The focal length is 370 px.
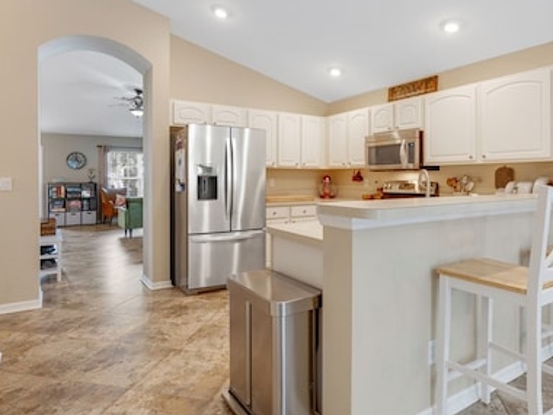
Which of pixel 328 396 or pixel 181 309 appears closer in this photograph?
pixel 328 396

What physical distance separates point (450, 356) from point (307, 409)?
2.63 feet

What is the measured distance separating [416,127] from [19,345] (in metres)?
4.25

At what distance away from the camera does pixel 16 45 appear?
3.37 metres

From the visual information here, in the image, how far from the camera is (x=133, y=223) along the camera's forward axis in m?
8.45

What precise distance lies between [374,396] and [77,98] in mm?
8049

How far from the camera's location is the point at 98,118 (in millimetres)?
9122

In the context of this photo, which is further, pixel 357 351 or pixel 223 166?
pixel 223 166

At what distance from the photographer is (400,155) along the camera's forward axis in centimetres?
430

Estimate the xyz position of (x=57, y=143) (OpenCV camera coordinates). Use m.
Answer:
(-6.18, -1.85, 10.37)

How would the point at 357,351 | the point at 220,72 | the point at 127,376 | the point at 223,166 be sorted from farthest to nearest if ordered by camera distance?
the point at 220,72 > the point at 223,166 > the point at 127,376 > the point at 357,351

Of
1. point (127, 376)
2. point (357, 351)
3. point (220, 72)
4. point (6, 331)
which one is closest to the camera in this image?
point (357, 351)

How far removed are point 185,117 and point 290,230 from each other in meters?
2.91

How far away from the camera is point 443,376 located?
1883 millimetres

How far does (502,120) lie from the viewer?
132 inches

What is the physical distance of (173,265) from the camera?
4.37 metres

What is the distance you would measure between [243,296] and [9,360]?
1892mm

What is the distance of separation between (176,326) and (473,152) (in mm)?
3220

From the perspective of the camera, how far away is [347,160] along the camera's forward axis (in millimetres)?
5190

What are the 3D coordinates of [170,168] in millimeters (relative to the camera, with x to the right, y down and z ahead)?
(-1239, -480, 4345)

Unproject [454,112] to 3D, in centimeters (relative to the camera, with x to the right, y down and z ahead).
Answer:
(184, -99, 375)

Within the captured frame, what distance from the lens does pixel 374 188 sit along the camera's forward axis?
526 cm

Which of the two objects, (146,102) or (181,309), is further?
(146,102)
